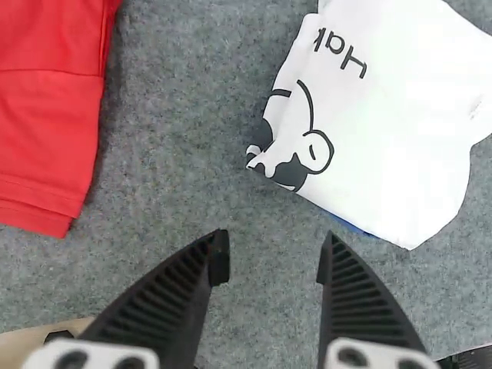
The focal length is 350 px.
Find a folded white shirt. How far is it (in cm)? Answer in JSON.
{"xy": [384, 116], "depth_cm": 22.5}
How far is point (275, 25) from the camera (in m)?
0.250
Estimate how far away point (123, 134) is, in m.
0.246
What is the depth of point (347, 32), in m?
0.223
